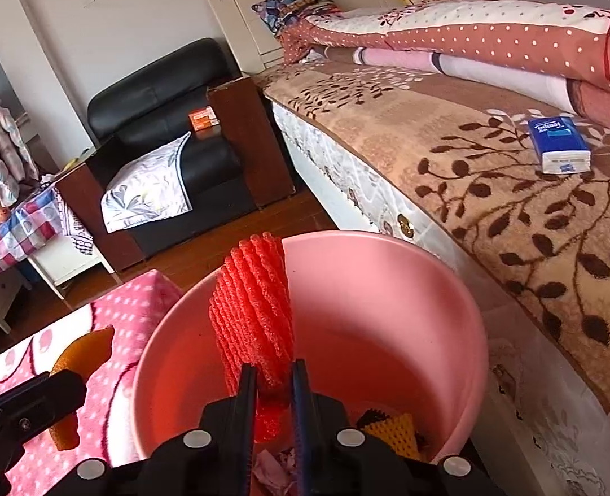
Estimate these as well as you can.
Operator: Locate the open pink bin and estimate the distance from the camera (cm).
Robot: (x=383, y=261), 26 centimetres
Operator: The spot at (x=309, y=465) is how far from the camera?
Robot: approx. 7 centimetres
